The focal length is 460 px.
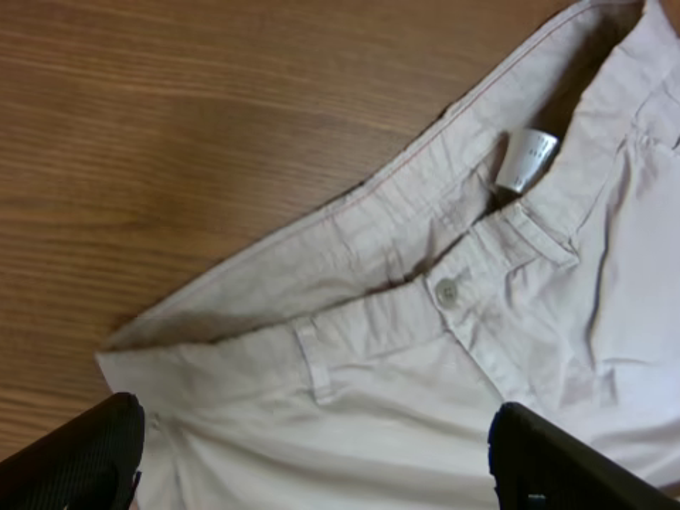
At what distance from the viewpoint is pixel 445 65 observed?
30.9 cm

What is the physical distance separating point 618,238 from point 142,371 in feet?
1.10

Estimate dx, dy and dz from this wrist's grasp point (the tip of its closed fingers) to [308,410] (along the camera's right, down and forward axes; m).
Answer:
(-0.017, 0.070, 0.213)

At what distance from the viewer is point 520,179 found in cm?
30.8

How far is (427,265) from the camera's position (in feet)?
1.03

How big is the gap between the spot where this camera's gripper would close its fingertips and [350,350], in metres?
0.22

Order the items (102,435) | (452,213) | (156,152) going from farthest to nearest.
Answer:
(452,213) → (156,152) → (102,435)

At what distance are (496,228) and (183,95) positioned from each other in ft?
0.73

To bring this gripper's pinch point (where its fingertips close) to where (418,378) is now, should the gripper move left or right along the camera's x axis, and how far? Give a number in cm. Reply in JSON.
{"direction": "right", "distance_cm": 5.8}

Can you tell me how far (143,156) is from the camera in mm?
287

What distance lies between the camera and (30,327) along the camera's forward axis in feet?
0.93

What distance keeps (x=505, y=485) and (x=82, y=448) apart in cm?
7.7

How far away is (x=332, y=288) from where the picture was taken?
0.31 m

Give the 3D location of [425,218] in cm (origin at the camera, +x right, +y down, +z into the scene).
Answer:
(5.7, -2.4, 31.2)

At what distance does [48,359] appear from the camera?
286 millimetres

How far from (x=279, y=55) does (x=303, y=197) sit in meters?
0.09

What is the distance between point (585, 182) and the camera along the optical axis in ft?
1.03

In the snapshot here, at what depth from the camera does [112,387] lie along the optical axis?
0.29 m

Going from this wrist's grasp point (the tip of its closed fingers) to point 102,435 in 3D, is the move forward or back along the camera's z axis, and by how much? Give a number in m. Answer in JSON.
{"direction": "back", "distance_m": 0.019}

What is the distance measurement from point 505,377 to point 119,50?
1.090 ft

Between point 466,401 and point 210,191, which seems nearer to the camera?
point 210,191

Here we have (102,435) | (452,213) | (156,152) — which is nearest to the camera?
(102,435)

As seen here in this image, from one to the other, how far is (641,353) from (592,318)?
0.05 metres

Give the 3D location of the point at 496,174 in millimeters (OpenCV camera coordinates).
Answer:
(106, -54, 317)

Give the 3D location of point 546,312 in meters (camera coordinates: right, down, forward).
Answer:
(0.142, 0.040, 0.323)

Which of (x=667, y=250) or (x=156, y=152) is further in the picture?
(x=667, y=250)
